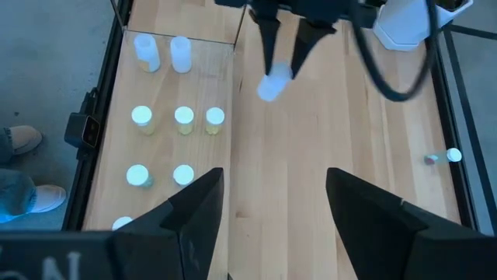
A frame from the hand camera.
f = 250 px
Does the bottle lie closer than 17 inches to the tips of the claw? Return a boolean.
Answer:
True
